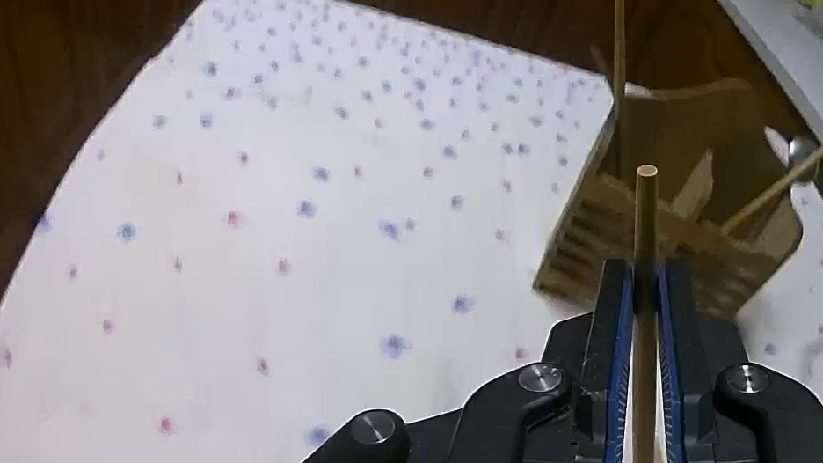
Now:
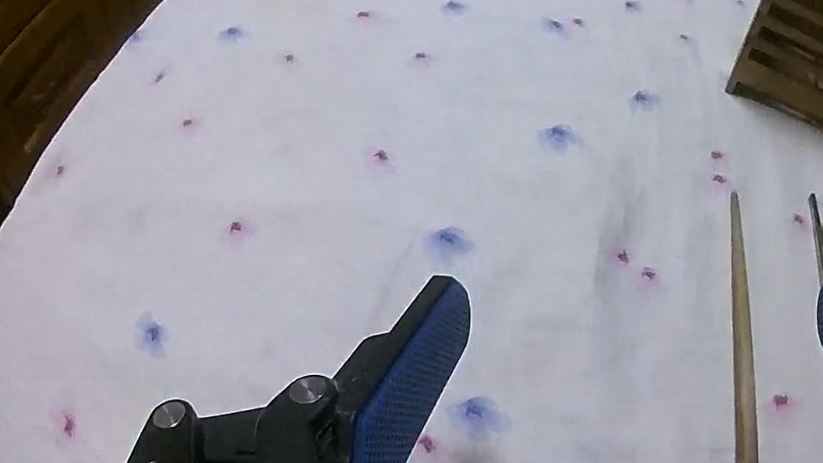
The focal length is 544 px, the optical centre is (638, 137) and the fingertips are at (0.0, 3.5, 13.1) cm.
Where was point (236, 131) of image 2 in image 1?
[143, 334]
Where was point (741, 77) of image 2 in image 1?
[545, 279]
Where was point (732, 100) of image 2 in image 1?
[537, 297]
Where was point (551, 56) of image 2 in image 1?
[388, 262]
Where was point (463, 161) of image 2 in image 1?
[319, 366]
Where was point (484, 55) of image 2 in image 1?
[333, 261]
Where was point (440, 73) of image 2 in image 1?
[297, 282]
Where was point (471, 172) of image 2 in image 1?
[328, 377]
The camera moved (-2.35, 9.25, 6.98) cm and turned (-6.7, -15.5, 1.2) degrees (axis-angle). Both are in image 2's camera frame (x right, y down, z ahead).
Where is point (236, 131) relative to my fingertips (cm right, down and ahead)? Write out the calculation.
Same point in image 1: (143, 334)
Lens distortion: too large to triangulate
Estimated depth ≈ 20.3 cm
Right of the camera ≈ -18.8 cm
Down from the camera ≈ -0.3 cm
Offset = (right, down, depth) - fingertips = (-18.8, -0.3, 20.3) - (0.0, 3.5, 13.1) = (-18.8, -3.8, 7.2) cm
Between the fingers? no
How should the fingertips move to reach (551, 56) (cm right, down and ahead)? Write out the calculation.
Same point in image 1: (388, 262)
Lens distortion: too large to triangulate
Estimated depth ≈ 30.4 cm
Right of the camera = (x - centre x) · depth / focal length = (551 - 638) · 30.4 / 544 = -4.9 cm
Down from the camera = (y - centre y) · depth / focal length = (56 - 137) · 30.4 / 544 = -4.5 cm
Offset = (right, down, depth) - fingertips = (-4.9, -4.5, 30.4) - (0.0, 3.5, 13.1) = (-4.9, -8.0, 17.3) cm
Between the fingers? no
